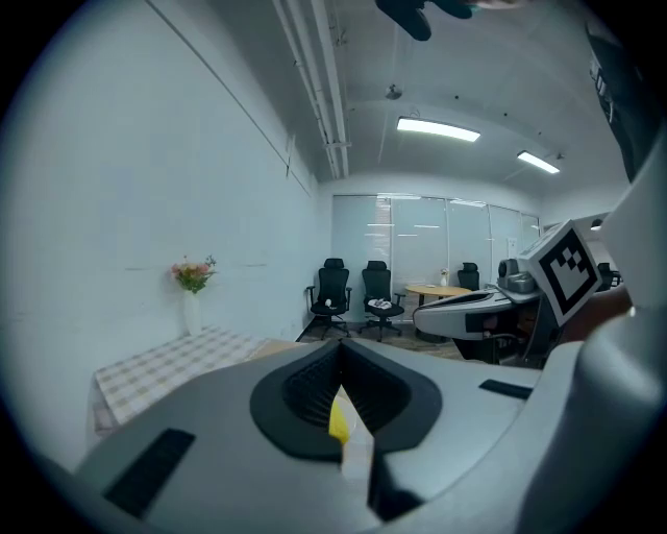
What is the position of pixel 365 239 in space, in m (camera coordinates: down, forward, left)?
(-0.441, 2.738, -0.512)

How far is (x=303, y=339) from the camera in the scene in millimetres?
2059

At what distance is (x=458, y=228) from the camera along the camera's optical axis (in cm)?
254.7

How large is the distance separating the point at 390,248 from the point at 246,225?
2330mm

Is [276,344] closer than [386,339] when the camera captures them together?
Yes

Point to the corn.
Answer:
(339, 417)

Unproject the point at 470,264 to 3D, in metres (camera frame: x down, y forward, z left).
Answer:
(0.005, 2.312, -2.401)

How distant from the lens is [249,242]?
3.326ft

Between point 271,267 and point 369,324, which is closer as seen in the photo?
point 271,267

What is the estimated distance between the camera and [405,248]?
2.664 metres

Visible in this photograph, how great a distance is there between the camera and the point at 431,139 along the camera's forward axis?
7.919 feet

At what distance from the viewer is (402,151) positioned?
263.3cm

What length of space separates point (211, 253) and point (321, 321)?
7.545ft

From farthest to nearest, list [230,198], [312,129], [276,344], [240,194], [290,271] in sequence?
[312,129] > [290,271] > [240,194] > [230,198] > [276,344]

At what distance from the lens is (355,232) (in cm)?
275.4

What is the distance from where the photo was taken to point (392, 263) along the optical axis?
268.7cm

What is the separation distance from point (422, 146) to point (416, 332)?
11.649ft

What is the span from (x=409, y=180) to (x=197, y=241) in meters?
3.247
